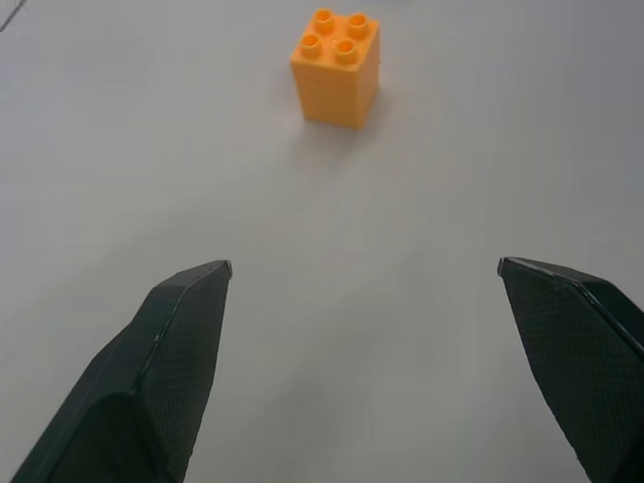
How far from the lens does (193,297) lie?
7.5cm

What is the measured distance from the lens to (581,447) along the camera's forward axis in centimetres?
7.0

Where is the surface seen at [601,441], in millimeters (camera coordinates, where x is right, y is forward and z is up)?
(47, 65, -33)

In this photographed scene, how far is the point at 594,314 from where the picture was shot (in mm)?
67

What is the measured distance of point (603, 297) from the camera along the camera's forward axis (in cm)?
6.9

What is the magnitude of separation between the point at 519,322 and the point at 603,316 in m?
0.028

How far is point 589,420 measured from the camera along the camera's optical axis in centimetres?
6.8

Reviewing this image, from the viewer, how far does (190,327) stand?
0.238ft

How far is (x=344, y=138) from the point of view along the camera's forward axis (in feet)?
0.607

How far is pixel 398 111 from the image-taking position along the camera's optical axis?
18.6 centimetres

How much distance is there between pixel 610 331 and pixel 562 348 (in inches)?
0.50

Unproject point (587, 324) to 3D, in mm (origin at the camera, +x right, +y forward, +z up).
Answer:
(47, 69, -14)

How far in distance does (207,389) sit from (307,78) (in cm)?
13.7

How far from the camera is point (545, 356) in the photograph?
8.1cm

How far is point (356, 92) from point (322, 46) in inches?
0.92

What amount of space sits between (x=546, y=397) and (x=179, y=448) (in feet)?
0.235

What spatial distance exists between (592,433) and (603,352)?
1.5 cm

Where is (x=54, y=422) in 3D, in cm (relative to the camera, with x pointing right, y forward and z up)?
(-3.6, 5.3, -2.4)
